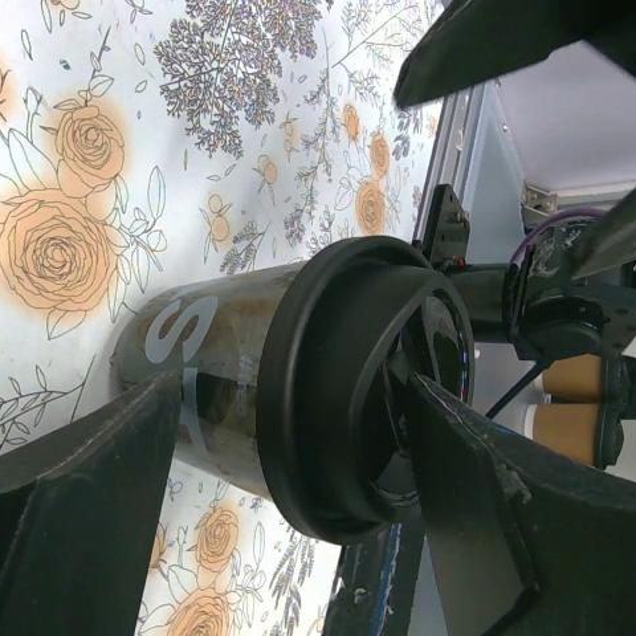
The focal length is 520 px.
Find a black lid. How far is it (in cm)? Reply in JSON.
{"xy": [338, 476], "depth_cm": 12.2}
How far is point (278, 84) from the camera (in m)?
0.266
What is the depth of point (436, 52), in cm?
12.9
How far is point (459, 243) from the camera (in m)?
0.458
